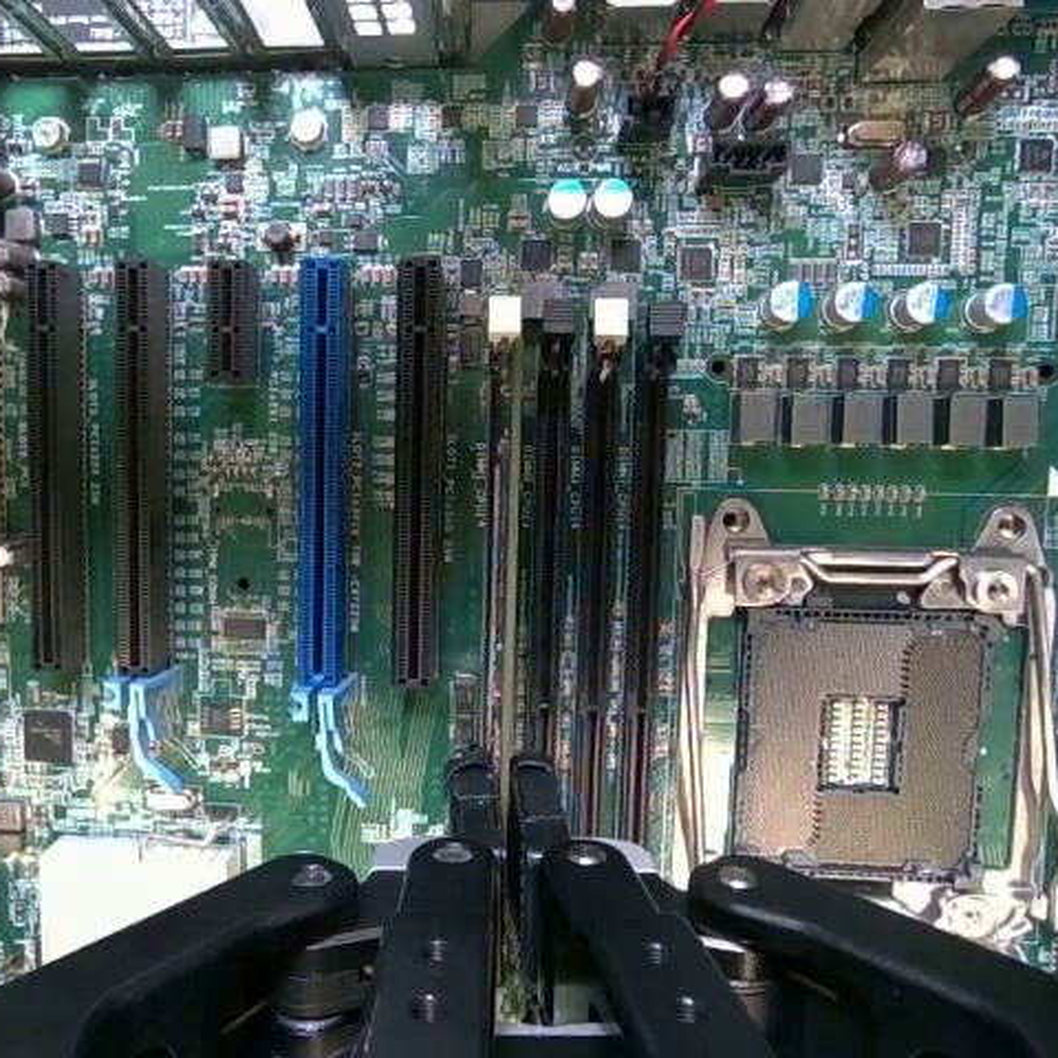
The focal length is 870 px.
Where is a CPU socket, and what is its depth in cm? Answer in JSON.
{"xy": [862, 715], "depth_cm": 18.3}
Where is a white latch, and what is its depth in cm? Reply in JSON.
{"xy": [501, 320], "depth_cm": 16.8}
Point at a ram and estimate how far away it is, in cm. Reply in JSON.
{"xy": [501, 574], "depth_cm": 18.6}
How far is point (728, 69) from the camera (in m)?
0.177
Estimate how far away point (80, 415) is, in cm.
19.3
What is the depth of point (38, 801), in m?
0.204
